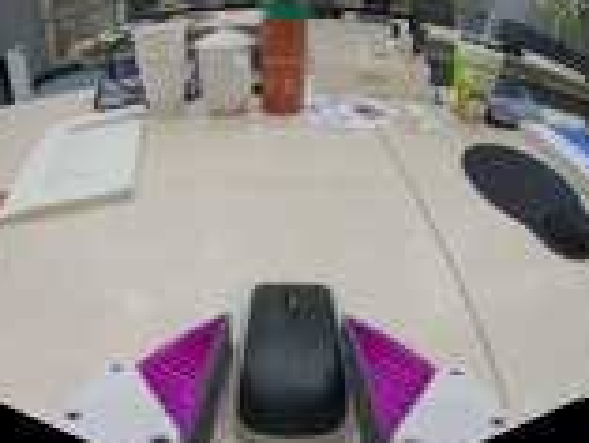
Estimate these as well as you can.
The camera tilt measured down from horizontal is 41°.
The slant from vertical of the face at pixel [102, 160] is 89°.
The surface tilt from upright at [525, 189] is 89°.
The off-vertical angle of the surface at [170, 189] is 90°.
